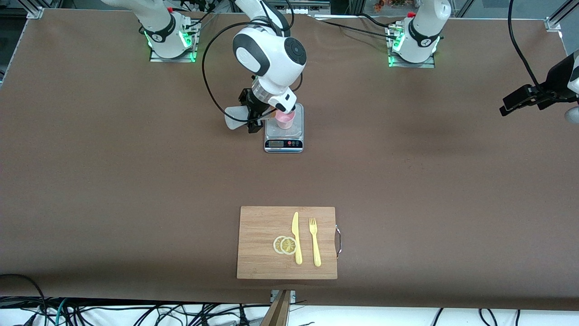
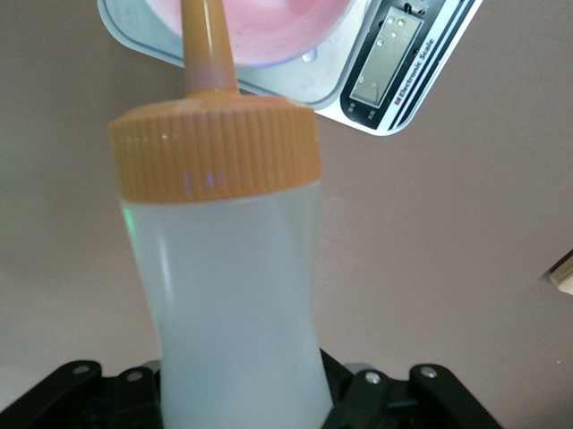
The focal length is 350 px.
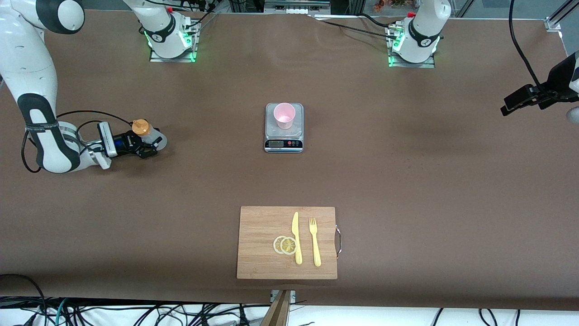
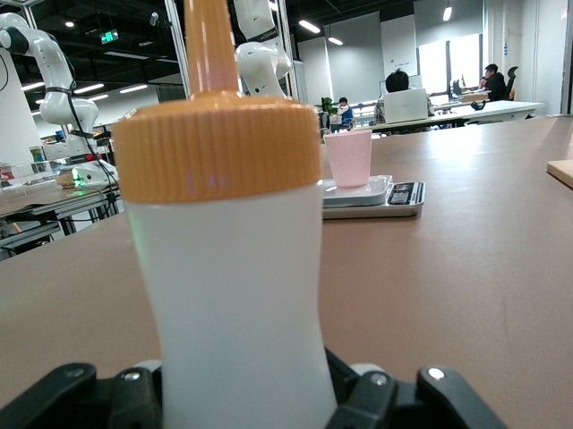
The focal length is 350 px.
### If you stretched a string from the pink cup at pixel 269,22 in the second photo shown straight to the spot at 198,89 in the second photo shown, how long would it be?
11.4 cm.

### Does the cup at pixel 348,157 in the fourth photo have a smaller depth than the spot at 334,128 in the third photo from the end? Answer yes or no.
No.

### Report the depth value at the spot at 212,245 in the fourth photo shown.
7.5 cm.

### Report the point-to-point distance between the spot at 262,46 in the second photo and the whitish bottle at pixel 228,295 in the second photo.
14.4 cm.

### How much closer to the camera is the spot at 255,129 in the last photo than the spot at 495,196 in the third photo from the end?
20.6 cm.

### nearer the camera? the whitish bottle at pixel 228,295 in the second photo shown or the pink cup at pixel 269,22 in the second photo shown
The whitish bottle.

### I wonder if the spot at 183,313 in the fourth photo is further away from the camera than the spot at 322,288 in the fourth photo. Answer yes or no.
No.

